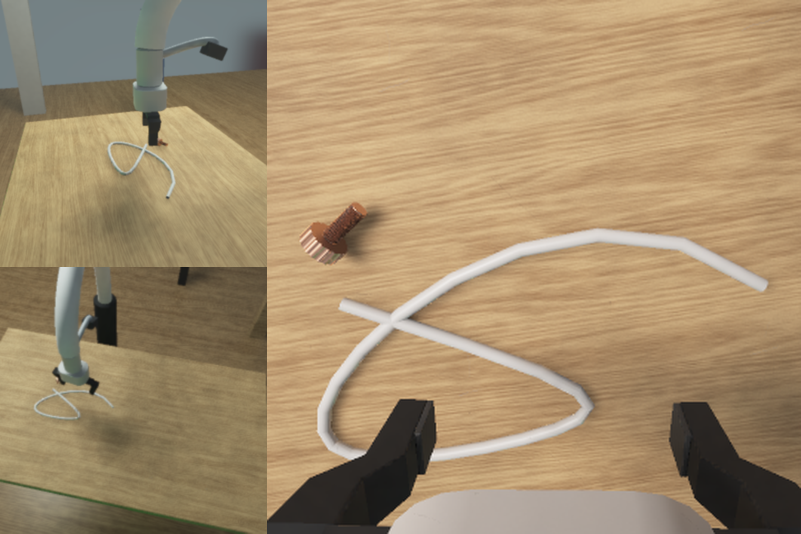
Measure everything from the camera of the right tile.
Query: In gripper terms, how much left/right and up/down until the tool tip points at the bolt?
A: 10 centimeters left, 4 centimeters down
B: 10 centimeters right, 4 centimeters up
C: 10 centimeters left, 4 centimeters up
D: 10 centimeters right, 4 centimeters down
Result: C
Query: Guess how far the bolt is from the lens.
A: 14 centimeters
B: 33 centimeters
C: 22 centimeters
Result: C
